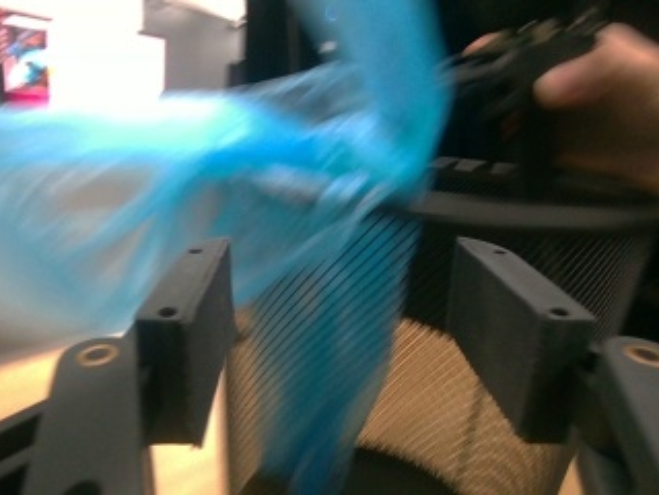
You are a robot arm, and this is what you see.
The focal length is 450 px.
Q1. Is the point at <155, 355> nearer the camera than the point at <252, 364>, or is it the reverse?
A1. The point at <155, 355> is closer.

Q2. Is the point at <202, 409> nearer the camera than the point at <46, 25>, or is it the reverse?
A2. The point at <202, 409> is closer.

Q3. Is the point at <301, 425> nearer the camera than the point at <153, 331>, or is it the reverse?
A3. The point at <153, 331> is closer.

